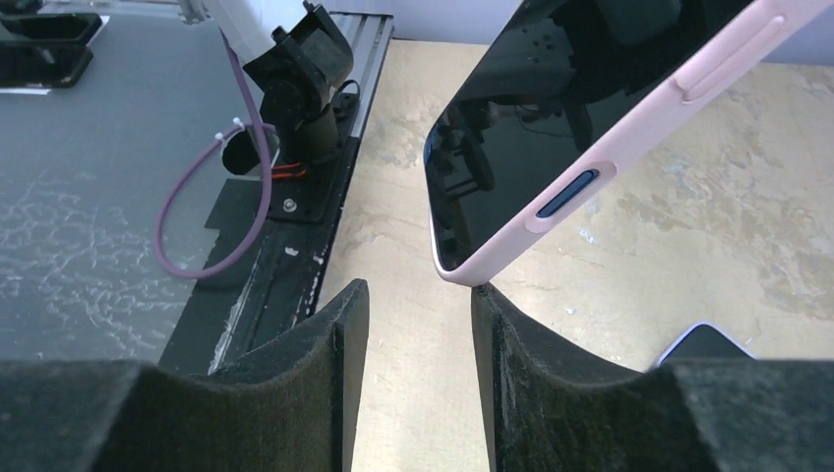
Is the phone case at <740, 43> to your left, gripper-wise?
No
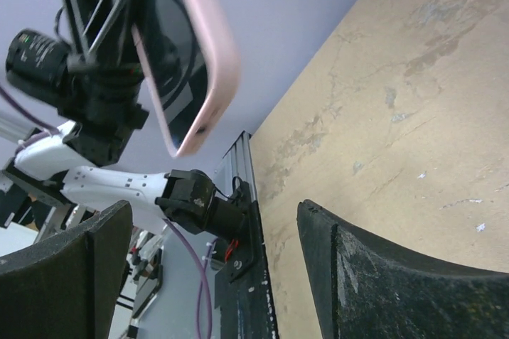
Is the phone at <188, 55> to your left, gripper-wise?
Yes
